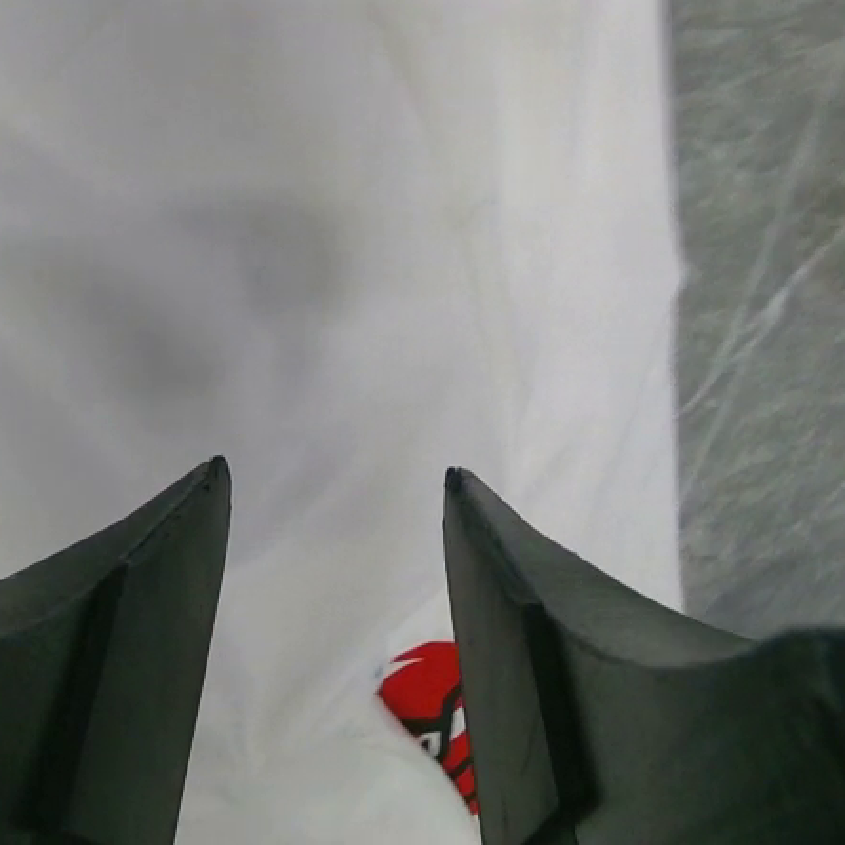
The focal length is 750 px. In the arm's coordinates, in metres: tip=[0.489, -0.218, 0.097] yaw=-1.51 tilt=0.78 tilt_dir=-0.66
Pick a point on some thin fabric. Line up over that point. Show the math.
Thin fabric: pixel (128, 206)
Going straight down, the gripper lands at: (200, 383)
Offset right in the image ≈ -0.016 m
Offset up in the image ≈ 0.049 m
Image right, in the arm's axes = (cos(yaw), sin(yaw)) = (cos(-1.51), sin(-1.51)) = (0.061, -0.998)
Image up, in the arm's axes = (-sin(yaw), cos(yaw)) = (0.998, 0.061)
Move = offset right · image right + offset up · image up = -0.016 · (0.061, -0.998) + 0.049 · (0.998, 0.061) = (0.048, 0.019) m
New position = tip + move = (0.489, -0.218) + (0.048, 0.019) = (0.537, -0.199) m
Length of the move = √(0.048² + 0.019²) = 0.052 m
Lined up to begin with (within 0.02 m)? 0.052 ≥ 0.02, so no
